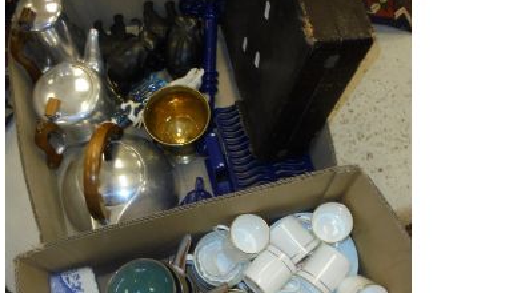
For the gold rimmed cup @ (177, 120), is its width over 5.2 centimetres?
Yes
please estimate depth for the silver teapot @ (73, 101)
Tell me briefly.
Looking through the camera, the silver teapot @ (73, 101) is about 127 centimetres away.
What's the range from the camera to the gold rimmed cup @ (177, 120)? Tell me briefly.
The distance between the lens and the gold rimmed cup @ (177, 120) is 135 centimetres.
